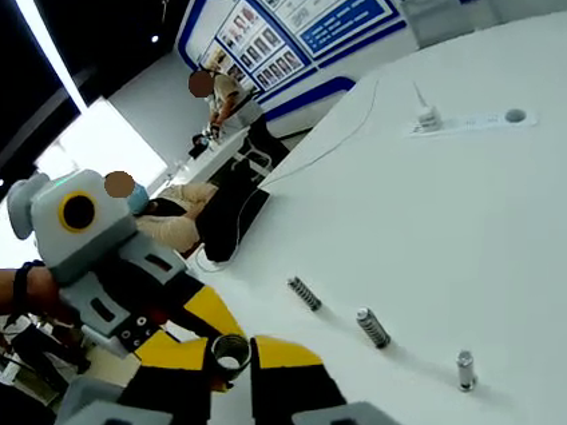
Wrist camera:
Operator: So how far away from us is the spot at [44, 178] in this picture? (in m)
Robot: Roughly 0.158 m from the viewpoint.
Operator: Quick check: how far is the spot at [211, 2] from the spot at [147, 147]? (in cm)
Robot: Somewhere around 256.3 cm.
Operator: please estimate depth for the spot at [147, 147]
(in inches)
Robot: The depth is 163.0 in.
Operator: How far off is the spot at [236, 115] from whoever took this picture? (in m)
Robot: Roughly 2.455 m.
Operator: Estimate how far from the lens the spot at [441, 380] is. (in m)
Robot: I'd estimate 0.174 m.
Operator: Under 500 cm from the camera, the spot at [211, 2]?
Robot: yep
